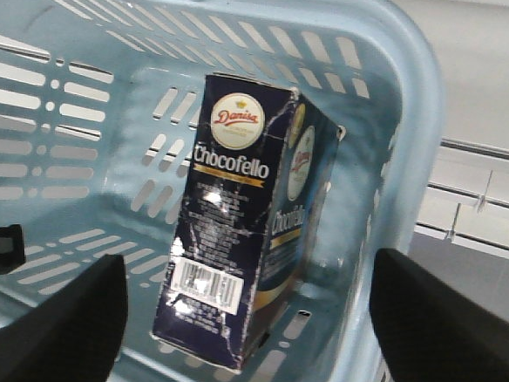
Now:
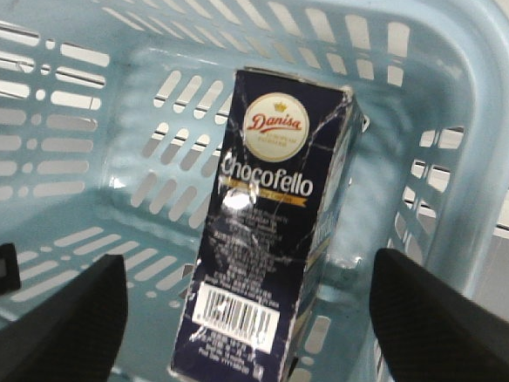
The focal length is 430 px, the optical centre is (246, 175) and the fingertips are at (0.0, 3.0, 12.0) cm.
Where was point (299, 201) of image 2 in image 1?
[257, 182]
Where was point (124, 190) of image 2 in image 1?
[125, 196]
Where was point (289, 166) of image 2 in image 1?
[249, 153]
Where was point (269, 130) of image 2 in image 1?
[232, 123]
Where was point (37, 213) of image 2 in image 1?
[44, 213]
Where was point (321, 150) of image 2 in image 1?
[274, 139]
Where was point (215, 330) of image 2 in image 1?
[190, 296]
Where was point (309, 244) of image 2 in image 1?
[266, 219]
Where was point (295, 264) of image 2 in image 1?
[255, 237]
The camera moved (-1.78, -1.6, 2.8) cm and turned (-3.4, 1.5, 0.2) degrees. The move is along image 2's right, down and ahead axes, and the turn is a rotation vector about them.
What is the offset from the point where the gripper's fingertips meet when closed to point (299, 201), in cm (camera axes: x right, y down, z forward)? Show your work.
Same point in image 1: (257, 182)
Lens distortion: small
Corrected for the turn = (257, 182) rotated by (3.4, -1.5, -0.2) degrees = (246, 156)
Disparity in x = 246 - 299 = -53 px
Pixels from centre = 246 - 246 = 0 px
Depth = (focal length * move right - pixels from centre * move ahead) / disparity = (430 * (-1.78) - 0 * 2.8) / (-53) = (-765.4 - 0) / (-53) = -765.4 / (-53) = 14.4 cm
Right of the camera = (x - centre x) * depth / focal length = (299 - 246) * 14.4 / 430 = 1.8 cm
Down from the camera = (y - centre y) * depth / focal length = (201 - 175) * 14.4 / 430 = 0.9 cm
From the fingertips = (right, down, depth) - fingertips = (1.8, 0.9, 14.4) - (0.0, 3.0, 12.0) = (1.8, -2.1, 2.4) cm
Would the fingertips close on that exact spot? no
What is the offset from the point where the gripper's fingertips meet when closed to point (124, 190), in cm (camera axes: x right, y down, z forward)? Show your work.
Same point in image 1: (125, 196)
Lens distortion: small
Corrected for the turn = (125, 196) rotated by (3.4, -1.5, -0.2) degrees = (113, 171)
Disparity in y = 171 - 190 = -19 px
Pixels from centre = 171 - 175 = -4 px
Depth = (focal length * move down - pixels from centre * move ahead) / disparity = (430 * (-1.6) - (-4) * 2.8) / (-19) = (-688 - (-11.2)) / (-19) = -676.8 / (-19) = 35.6 cm
Right of the camera = (x - centre x) * depth / focal length = (124 - 246) * 35.6 / 430 = -10.1 cm
Down from the camera = (y - centre y) * depth / focal length = (190 - 175) * 35.6 / 430 = 1.2 cm
From the fingertips = (right, down, depth) - fingertips = (-10.1, 1.2, 35.6) - (0.0, 3.0, 12.0) = (-10.1, -1.8, 23.6) cm
Would the fingertips close on that exact spot? no
